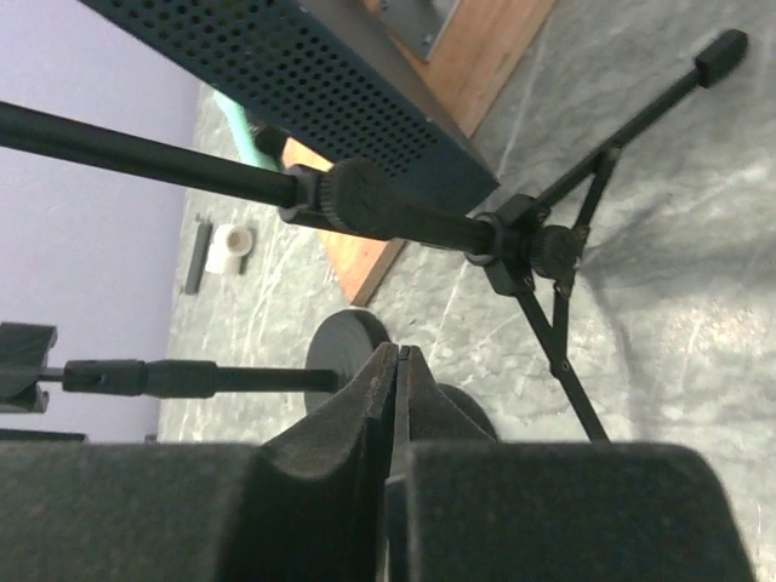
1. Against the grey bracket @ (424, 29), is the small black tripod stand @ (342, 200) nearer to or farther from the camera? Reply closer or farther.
closer
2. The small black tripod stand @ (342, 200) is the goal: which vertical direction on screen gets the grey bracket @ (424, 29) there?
down
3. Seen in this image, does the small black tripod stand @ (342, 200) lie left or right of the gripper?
left
